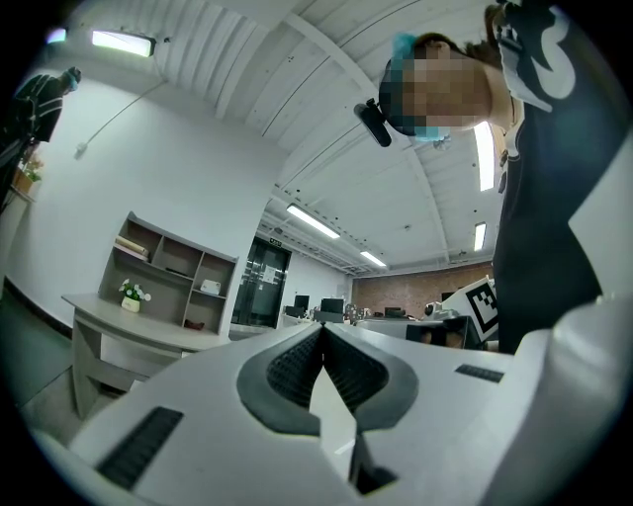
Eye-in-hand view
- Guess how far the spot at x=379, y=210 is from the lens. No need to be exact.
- Depth: 262 centimetres.
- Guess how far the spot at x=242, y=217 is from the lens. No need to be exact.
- Depth: 128 centimetres.
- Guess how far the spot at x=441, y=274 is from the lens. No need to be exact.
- Depth: 376 centimetres.
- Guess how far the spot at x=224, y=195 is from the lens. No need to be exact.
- Depth: 118 centimetres.
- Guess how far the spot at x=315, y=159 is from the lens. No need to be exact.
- Depth: 188 centimetres.
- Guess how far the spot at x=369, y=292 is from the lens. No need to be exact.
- Depth: 519 centimetres.
